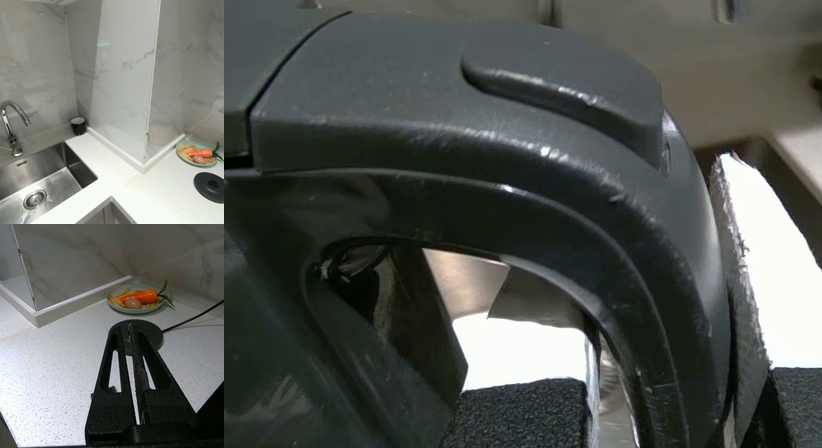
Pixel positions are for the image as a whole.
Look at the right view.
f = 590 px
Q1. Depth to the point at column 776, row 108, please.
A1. 677 millimeters

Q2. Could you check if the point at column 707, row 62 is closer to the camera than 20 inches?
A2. no

